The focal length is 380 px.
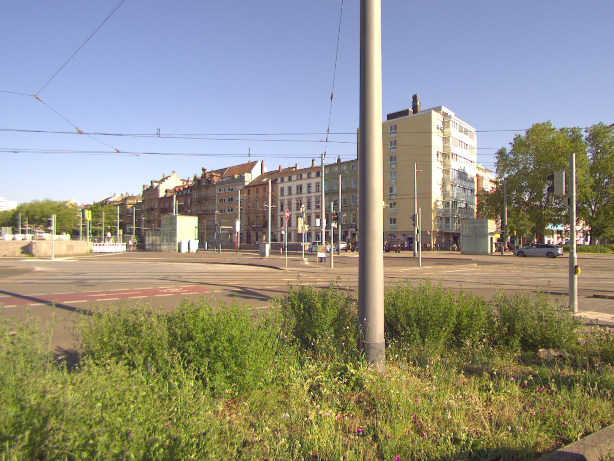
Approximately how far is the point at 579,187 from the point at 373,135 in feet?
208

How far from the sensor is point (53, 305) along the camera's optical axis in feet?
28.4

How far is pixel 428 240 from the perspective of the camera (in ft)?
206

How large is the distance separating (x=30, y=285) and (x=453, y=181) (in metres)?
65.0

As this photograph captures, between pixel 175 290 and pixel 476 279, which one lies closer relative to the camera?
pixel 175 290

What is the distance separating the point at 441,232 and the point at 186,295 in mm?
62193

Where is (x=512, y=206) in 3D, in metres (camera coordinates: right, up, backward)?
(34.27, 3.80, -61.58)

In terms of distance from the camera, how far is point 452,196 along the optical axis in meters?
66.1

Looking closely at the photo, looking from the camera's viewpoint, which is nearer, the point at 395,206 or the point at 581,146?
the point at 581,146

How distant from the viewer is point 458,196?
68.0m

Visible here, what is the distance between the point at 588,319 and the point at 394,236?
61.1m

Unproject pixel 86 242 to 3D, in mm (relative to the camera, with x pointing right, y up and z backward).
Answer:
(-23408, -1277, -41223)

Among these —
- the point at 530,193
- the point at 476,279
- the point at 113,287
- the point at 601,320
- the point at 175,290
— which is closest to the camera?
the point at 601,320

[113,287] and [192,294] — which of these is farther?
[113,287]

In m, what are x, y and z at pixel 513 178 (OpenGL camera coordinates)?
(36.21, 8.68, -64.66)

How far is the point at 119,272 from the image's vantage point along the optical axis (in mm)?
16945

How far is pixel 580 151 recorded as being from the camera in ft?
169

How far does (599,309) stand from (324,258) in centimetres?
2051

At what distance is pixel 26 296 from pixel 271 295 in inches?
239

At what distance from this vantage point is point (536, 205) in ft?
216

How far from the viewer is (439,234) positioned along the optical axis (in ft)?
214

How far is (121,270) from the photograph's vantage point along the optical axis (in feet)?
59.3

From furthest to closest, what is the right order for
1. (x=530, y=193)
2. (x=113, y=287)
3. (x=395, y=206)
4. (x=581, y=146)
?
(x=395, y=206)
(x=530, y=193)
(x=581, y=146)
(x=113, y=287)
